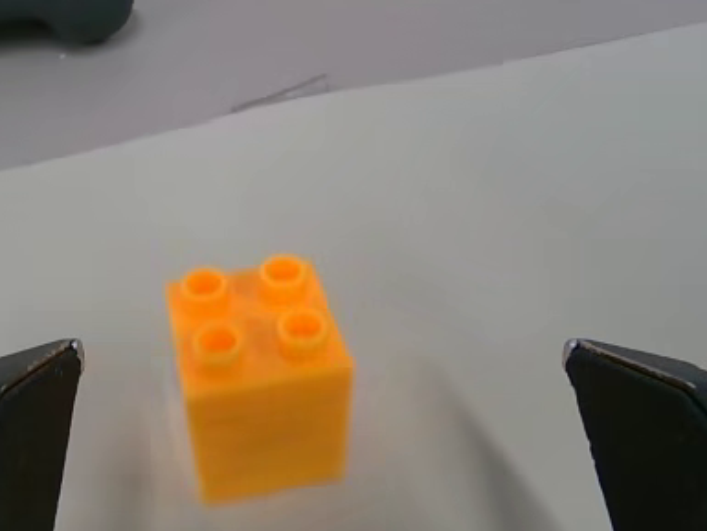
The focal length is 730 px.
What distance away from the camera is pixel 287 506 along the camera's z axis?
147 mm

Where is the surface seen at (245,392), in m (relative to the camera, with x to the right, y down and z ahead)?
(-0.019, 0.023, 0.127)

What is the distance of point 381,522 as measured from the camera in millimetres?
145

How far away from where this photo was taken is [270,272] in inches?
5.72

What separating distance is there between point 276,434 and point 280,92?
0.181 meters

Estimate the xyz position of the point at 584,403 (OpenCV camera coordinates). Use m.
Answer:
(0.032, 0.019, 0.103)

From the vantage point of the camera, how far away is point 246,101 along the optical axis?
28.1 centimetres

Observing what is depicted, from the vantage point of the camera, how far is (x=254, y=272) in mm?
147

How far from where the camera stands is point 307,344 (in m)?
0.128

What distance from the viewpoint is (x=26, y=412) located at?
0.075 m

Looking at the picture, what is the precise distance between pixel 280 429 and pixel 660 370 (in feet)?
0.234

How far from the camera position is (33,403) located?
0.255 ft

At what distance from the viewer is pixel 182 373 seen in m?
0.128

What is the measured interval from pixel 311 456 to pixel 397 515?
2.2 centimetres

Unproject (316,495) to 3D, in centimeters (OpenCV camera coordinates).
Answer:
(-0.8, 4.8, 14.9)

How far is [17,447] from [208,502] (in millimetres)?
79
